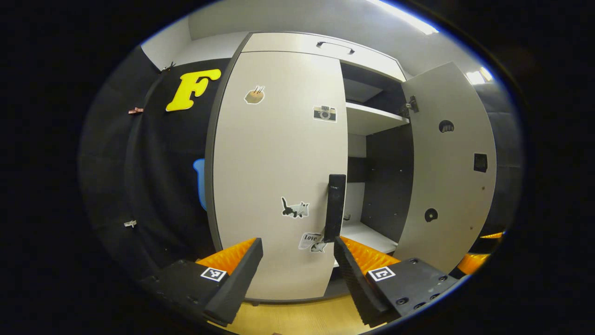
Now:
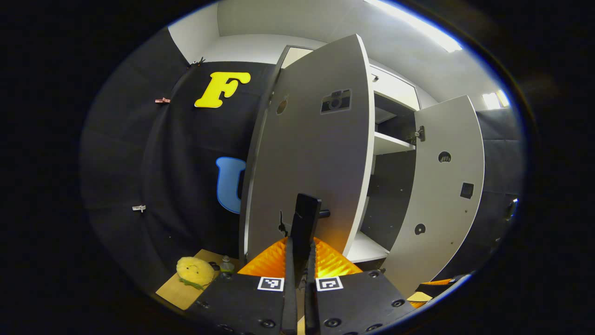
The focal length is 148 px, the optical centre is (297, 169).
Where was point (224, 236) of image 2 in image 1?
hidden
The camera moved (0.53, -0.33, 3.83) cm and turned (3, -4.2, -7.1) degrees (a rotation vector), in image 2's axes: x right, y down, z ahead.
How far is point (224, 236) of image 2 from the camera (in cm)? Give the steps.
Match in image 1: hidden, so can't triangulate
Depth by eye ≈ 61.2 cm
